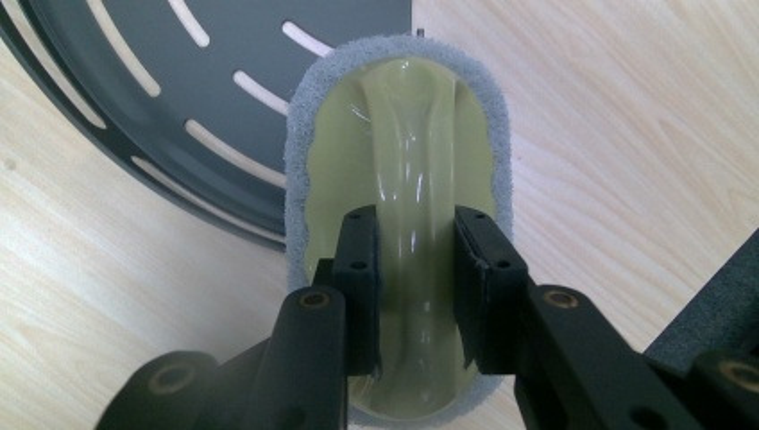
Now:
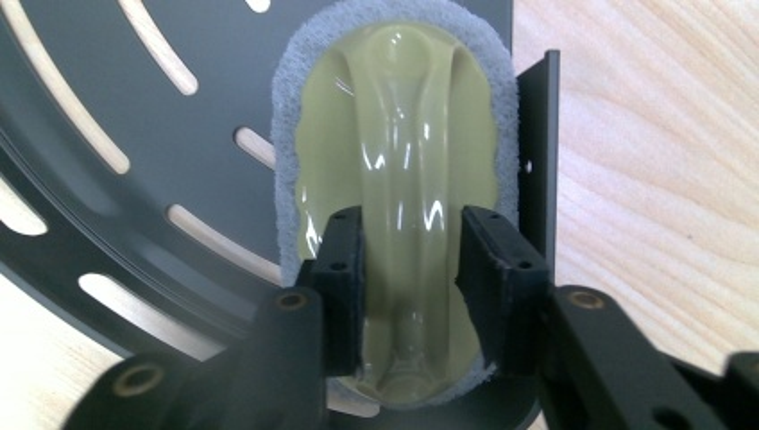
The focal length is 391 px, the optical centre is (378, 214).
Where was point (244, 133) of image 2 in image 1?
[239, 74]
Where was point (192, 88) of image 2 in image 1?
[205, 43]
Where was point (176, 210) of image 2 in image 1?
[191, 123]
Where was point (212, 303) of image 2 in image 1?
[212, 188]
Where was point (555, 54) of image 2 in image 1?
[423, 36]
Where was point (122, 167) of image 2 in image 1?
[155, 92]
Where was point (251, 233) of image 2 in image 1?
[241, 142]
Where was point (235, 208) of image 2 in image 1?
[231, 124]
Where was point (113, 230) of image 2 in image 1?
[146, 134]
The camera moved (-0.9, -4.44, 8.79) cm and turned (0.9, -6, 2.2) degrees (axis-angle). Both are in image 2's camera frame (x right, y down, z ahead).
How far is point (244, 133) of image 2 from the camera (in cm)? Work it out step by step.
Match in image 1: (239, 74)
Lens distortion: small
Corrected for the turn = (239, 74) rotated by (-0.9, 6, -2.2) degrees = (279, 90)
Disparity in y = 90 − 133 = -43 px
Pixels from centre = 90 − 214 = -124 px
Depth = (focal length × move down − pixels from centre × move ahead) / disparity = (391 × (-4.44) − (-124) × 8.79) / (-43) = (-1736.04 − (-1089.96)) / (-43) = -646.08 / (-43) = 15.0 cm
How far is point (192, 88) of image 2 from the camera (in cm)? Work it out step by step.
Match in image 1: (205, 43)
Lens distortion: small
Corrected for the turn = (205, 43) rotated by (-0.9, 6, -2.2) degrees = (247, 63)
Disparity in x = 247 − 192 = 55 px
Pixels from centre = 247 − 378 = -131 px
Depth = (focal length × move right − pixels from centre × move ahead) / disparity = (391 × (-0.9) − (-131) × 8.79) / 55 = (-351.9 − (-1151.49)) / 55 = 799.59 / 55 = 14.5 cm
